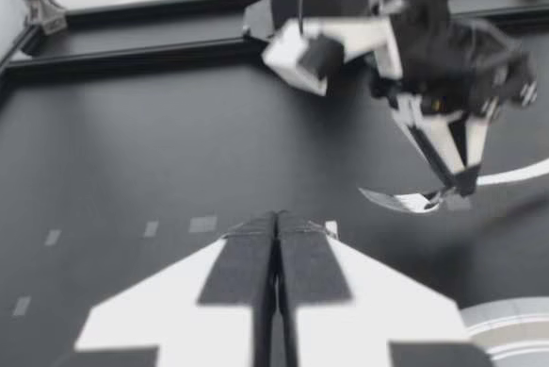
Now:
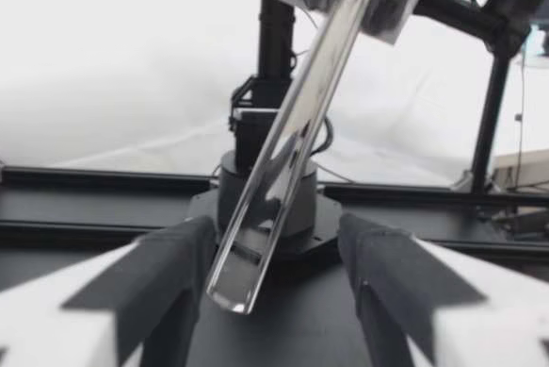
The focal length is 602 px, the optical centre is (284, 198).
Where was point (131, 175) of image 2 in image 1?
[185, 0]
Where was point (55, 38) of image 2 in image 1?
out of view
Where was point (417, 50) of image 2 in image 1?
out of view
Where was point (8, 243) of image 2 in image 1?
[86, 75]
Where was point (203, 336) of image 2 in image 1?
[275, 123]
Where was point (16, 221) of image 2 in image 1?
[88, 54]
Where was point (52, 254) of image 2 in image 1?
[126, 78]
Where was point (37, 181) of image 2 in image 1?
[99, 21]
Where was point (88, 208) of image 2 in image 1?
[150, 36]
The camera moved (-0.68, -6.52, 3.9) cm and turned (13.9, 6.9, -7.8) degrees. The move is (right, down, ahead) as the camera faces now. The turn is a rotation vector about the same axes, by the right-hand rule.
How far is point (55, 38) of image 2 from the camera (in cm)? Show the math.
In image 1: out of view, so can't triangulate
Depth: about 87.5 cm
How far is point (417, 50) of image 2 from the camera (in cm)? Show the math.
In image 1: out of view, so can't triangulate
Depth: about 91.9 cm
